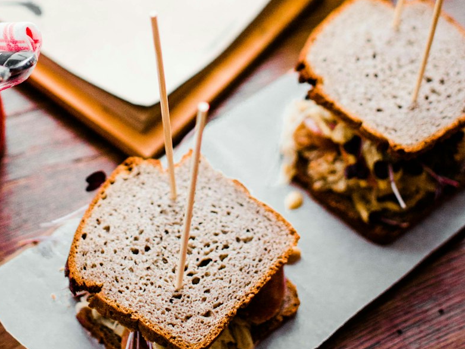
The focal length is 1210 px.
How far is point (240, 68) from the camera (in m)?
0.68
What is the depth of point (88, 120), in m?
0.66
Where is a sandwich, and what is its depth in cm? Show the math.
Position in the image: (147, 274)
Endpoints: (95, 196), (255, 344)
Size in the image = sqrt((255 - 95)^2 + (344 - 196)^2) = 218 px
True size: about 10.5 cm
Distance from the camera = focal length * true size / size in the image = 1210 * 10.5 / 218 = 58.3 cm
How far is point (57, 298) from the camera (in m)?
0.59
